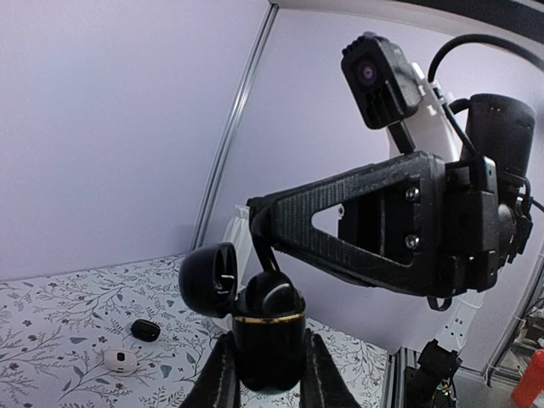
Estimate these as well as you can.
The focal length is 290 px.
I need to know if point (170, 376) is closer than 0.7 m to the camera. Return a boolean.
True

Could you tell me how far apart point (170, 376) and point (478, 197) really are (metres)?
~0.48 m

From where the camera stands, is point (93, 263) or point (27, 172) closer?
Point (27, 172) is closer.

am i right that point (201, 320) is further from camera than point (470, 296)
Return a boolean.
True

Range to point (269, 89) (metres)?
Approximately 0.90 m.

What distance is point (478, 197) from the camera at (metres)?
It's about 0.11 m away.

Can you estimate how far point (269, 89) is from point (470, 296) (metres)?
roughly 0.80 m

